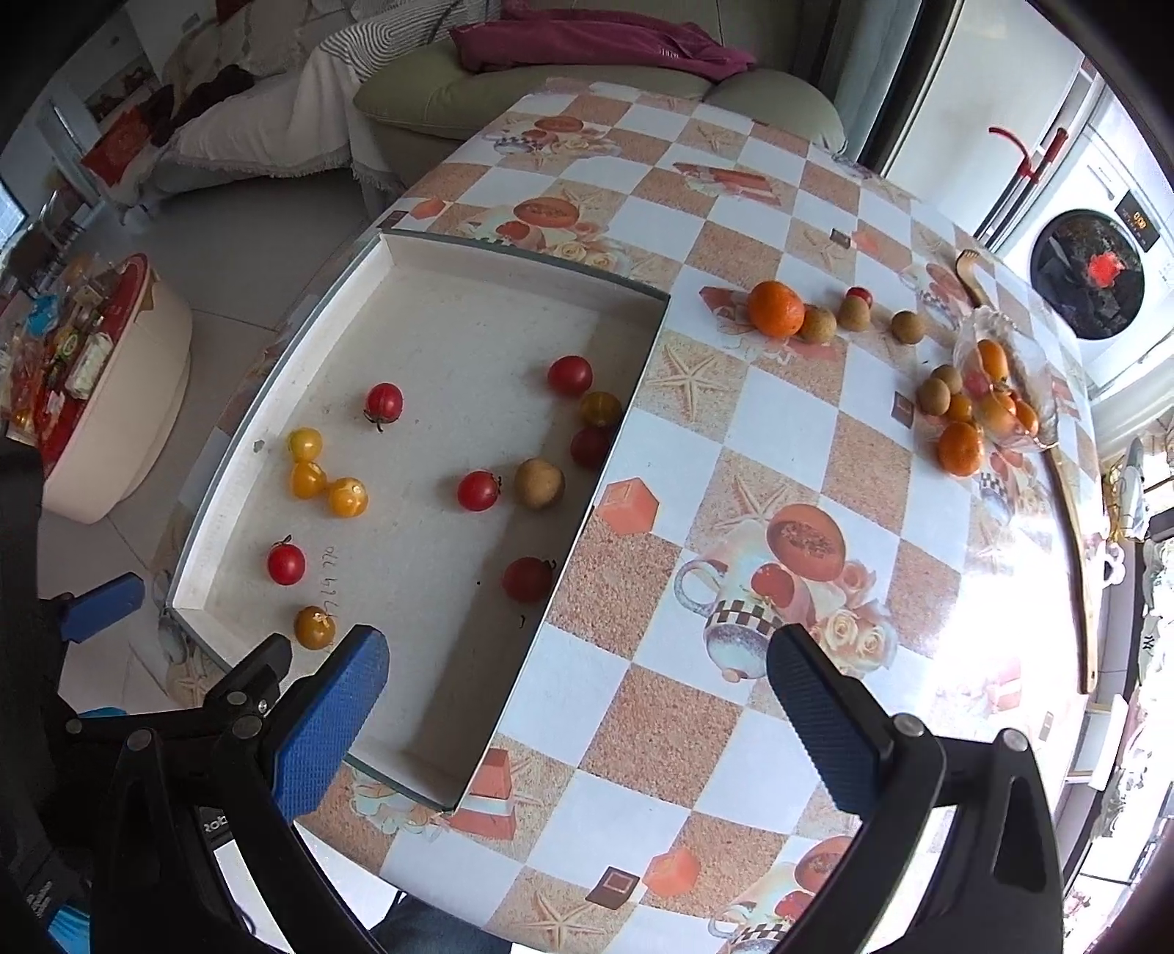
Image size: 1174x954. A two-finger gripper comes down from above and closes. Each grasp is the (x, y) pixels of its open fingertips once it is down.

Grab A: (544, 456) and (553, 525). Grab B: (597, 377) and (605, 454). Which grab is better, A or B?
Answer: A

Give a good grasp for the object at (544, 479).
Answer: [[537, 448], [542, 536]]

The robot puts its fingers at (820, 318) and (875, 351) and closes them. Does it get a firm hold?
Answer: No

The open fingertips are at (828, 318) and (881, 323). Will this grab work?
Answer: Yes

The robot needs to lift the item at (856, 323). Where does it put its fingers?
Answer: [[826, 296], [876, 328]]

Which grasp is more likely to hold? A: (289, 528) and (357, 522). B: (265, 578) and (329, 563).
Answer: B

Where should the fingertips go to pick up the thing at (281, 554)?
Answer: [[288, 605], [304, 530]]

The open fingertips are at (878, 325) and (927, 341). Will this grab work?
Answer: Yes

